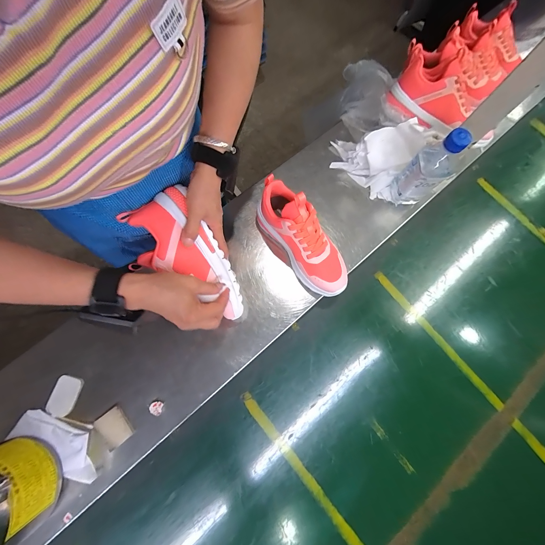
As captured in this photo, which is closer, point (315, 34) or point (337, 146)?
point (337, 146)

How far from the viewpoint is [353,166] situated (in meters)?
0.531

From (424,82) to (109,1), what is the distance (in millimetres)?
539

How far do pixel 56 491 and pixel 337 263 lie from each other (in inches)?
21.86

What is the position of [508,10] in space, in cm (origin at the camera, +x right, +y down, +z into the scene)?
(48.1, -53.3, 50.6)

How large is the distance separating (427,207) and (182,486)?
28.11 inches

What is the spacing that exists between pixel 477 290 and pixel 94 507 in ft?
2.564

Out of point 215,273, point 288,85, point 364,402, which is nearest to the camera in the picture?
point 215,273

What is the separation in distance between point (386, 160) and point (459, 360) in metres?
0.414

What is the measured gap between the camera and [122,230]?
397mm

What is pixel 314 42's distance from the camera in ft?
5.265

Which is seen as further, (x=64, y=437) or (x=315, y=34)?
(x=315, y=34)

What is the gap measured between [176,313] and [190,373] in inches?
6.59

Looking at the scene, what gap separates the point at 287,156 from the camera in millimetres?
1381

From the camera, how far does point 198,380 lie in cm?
41.9

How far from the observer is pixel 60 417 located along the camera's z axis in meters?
0.402

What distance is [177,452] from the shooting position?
0.425 meters

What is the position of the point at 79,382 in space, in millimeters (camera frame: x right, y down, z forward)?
(-329, 186, 423)

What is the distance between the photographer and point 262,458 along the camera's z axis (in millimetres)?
427

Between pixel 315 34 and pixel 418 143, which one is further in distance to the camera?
pixel 315 34

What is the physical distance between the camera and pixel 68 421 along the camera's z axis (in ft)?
1.320

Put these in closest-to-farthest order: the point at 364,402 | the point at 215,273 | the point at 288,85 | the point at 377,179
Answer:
1. the point at 215,273
2. the point at 364,402
3. the point at 377,179
4. the point at 288,85

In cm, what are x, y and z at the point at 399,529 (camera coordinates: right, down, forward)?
(20.6, 41.8, 40.5)
